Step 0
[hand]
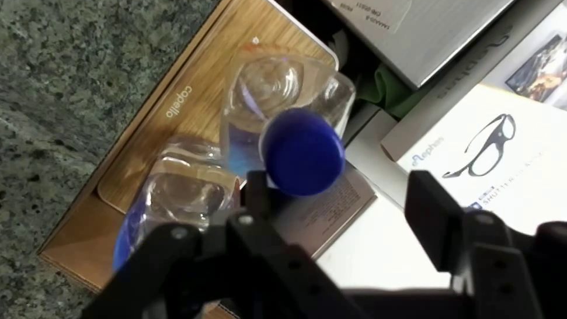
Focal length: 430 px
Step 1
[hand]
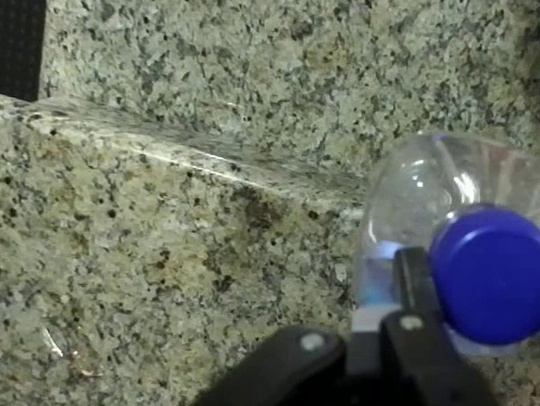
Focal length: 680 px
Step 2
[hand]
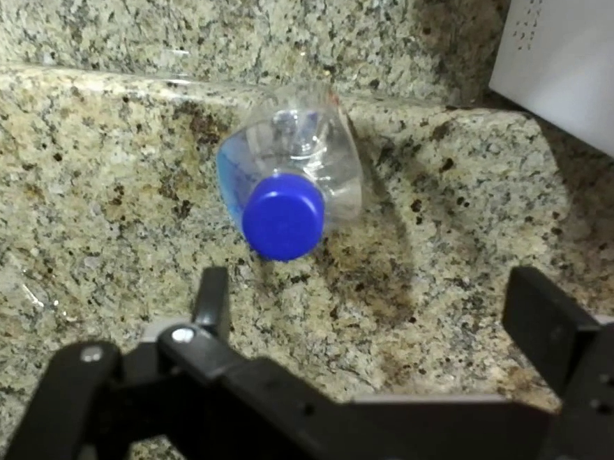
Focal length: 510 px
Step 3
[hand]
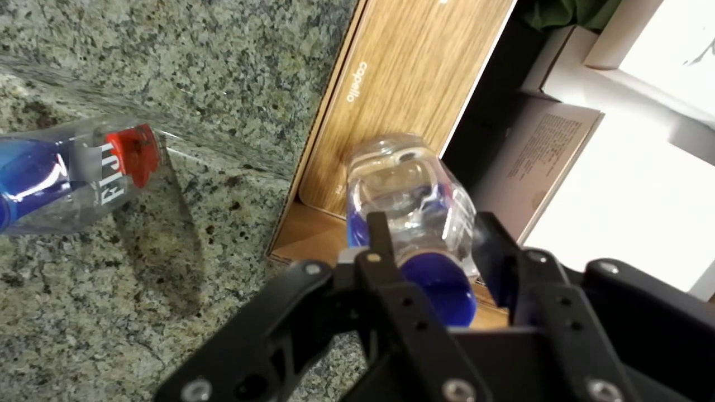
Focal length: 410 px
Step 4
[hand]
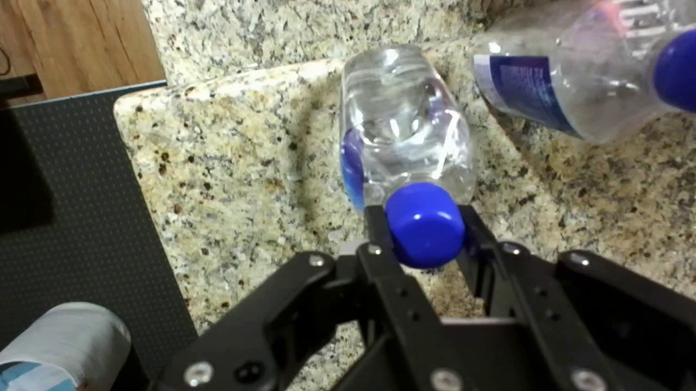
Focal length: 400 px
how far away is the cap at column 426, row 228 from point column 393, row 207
1.7 cm
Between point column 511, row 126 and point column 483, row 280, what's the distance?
21.4 cm
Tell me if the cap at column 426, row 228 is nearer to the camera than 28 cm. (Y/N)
Y
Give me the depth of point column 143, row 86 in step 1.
62.6 cm
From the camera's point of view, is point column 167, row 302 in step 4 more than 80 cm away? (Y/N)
Y
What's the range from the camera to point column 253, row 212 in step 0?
12.9 cm
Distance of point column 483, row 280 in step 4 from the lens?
13.8 cm
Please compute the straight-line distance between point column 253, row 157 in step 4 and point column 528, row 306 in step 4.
26.4 cm
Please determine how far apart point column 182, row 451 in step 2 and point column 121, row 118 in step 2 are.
29.2 cm
